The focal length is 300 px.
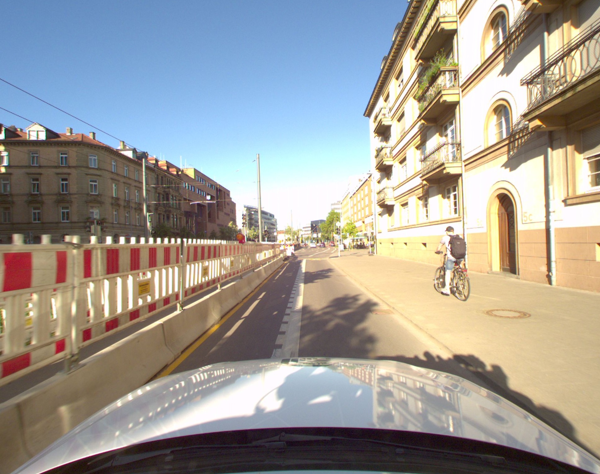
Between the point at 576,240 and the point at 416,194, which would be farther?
the point at 416,194

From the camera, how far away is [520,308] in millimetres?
5957

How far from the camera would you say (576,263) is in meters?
7.76

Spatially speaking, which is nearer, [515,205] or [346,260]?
[515,205]

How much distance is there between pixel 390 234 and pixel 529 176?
16805 mm

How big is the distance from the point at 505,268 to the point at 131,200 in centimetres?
5268

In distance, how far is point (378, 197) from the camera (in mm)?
26597

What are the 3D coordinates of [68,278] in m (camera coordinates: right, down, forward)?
(-1.89, 0.33, 2.49)

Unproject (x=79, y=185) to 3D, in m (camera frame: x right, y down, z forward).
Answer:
(-29.64, -6.87, 41.24)

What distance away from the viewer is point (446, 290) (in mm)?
7505

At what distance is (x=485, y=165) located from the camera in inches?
462

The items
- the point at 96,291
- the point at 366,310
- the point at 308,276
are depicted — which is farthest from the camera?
the point at 308,276

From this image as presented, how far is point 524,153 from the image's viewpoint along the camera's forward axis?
31.3 feet

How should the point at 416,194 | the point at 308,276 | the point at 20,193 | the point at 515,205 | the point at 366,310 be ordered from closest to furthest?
the point at 366,310, the point at 515,205, the point at 308,276, the point at 416,194, the point at 20,193

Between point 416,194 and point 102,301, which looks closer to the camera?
point 102,301

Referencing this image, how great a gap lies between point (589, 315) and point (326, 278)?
9020 mm

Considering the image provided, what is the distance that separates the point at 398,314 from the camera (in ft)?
21.1

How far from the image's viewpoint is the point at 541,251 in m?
8.92

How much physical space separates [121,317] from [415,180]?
19175mm

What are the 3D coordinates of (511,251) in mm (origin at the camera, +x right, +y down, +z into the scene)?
(7557, 520, 10807)

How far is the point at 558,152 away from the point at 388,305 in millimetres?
6318

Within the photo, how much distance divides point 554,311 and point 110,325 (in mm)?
7175

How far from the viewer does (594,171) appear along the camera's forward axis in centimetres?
779
